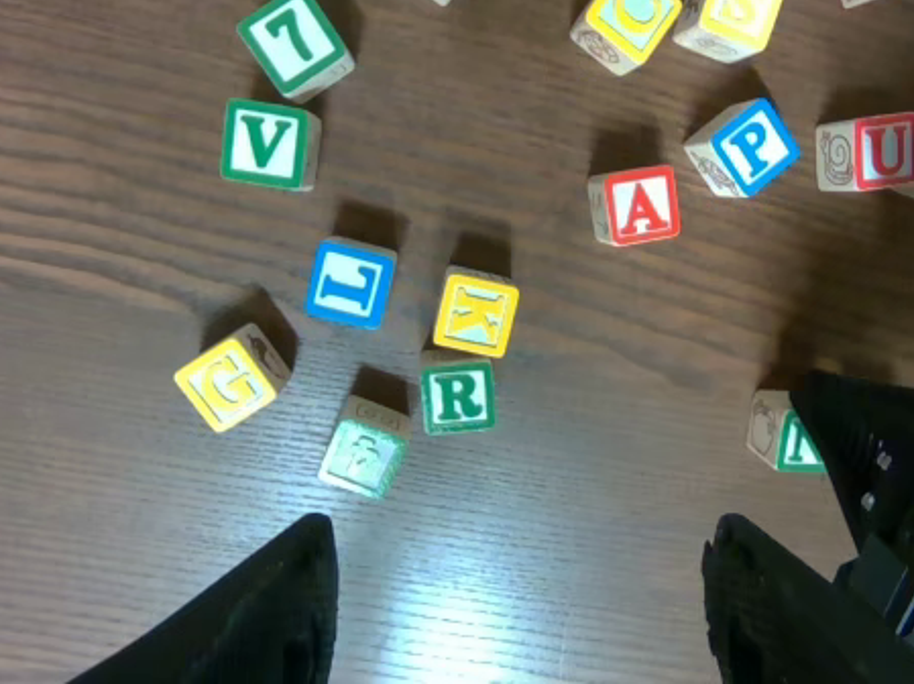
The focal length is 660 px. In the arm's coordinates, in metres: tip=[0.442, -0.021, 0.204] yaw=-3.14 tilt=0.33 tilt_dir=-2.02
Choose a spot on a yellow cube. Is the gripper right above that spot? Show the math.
Yellow cube: at (473, 312)
Where the gripper would land: (448, 330)
Error right in the image ≈ 0.010 m
Error up in the image ≈ 0.007 m
Image right, in the arm's axes = (cos(yaw), sin(yaw)) = (cos(-3.14), sin(-3.14)) = (-1.000, -0.002)
Image up, in the arm's axes = (-sin(yaw), cos(yaw)) = (0.002, -1.000)
Move = error right * image right + error up * image up = 0.010 * (-1.000, -0.002) + 0.007 * (0.002, -1.000) = (-0.010, -0.007) m
New position = tip + move = (0.442, -0.021) + (-0.010, -0.007) = (0.432, -0.028) m
Distance to move = sqrt((-0.010)^2 + (-0.007)^2) = 0.012 m
Lined up (within 0.02 m)? 0.012 < 0.02, so yes
